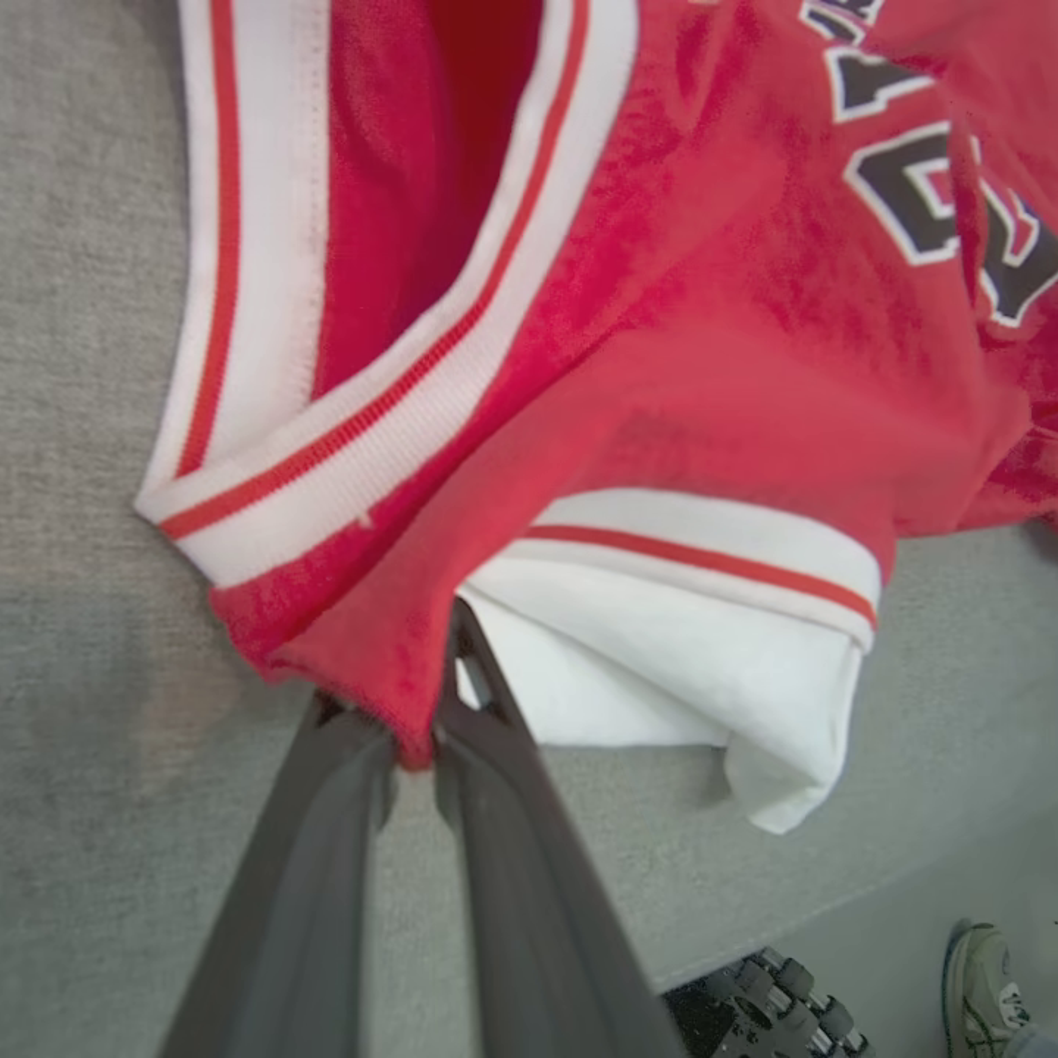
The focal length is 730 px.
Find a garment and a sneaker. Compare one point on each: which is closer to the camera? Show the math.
Garment: at (654, 328), depth ≈ 12.7 cm
Sneaker: at (988, 1016), depth ≈ 82.8 cm
Compare the depths: 12.7 < 82.8
Closer: garment
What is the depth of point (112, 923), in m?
0.112
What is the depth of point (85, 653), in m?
0.110
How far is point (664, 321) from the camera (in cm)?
12.8
